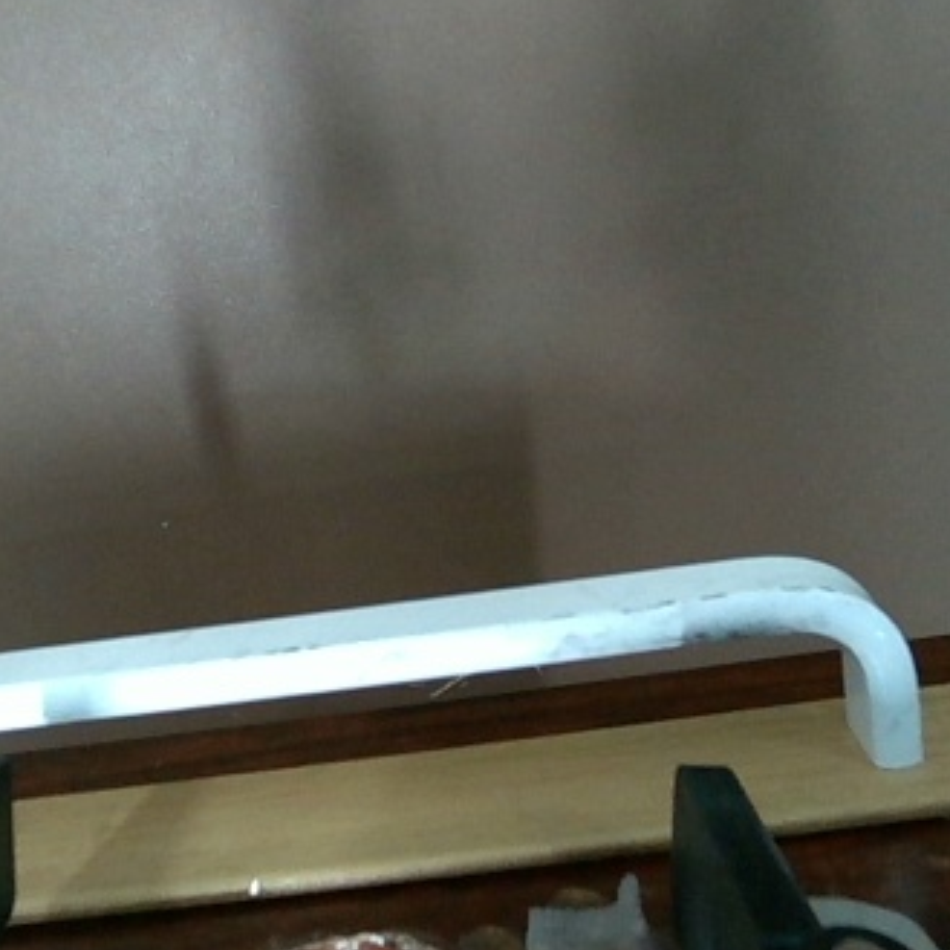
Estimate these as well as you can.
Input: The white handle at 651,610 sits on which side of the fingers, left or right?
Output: right
